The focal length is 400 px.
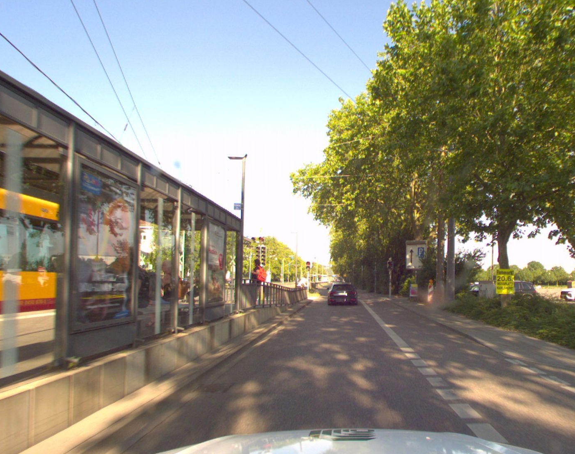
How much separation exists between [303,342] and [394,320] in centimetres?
666

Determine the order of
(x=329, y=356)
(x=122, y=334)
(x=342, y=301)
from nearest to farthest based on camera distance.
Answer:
1. (x=122, y=334)
2. (x=329, y=356)
3. (x=342, y=301)

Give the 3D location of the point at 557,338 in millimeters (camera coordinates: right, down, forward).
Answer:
(6699, 2690, 8926)

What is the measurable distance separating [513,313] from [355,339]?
248 inches

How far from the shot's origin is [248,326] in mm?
11474

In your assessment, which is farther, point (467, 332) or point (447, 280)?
point (447, 280)

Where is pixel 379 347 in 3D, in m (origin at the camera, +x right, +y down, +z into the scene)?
(2.20, 2.81, 9.04)

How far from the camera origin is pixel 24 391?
3646 millimetres

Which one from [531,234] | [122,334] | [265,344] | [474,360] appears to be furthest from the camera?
[531,234]

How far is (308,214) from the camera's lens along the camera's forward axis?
101 feet

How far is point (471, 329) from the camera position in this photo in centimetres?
1141

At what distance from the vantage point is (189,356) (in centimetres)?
708

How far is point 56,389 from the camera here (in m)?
3.92

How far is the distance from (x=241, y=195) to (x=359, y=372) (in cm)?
706

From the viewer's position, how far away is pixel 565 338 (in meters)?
8.69

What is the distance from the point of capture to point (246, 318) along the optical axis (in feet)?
36.8

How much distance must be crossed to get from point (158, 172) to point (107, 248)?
2.36m

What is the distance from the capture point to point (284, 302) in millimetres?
19703

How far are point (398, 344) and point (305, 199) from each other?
79.1ft

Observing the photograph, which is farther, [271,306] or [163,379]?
[271,306]

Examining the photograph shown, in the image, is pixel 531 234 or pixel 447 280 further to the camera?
pixel 447 280

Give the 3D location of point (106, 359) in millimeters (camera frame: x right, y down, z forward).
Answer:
(-2195, 1637, 5104)

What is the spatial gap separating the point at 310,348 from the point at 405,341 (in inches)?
103
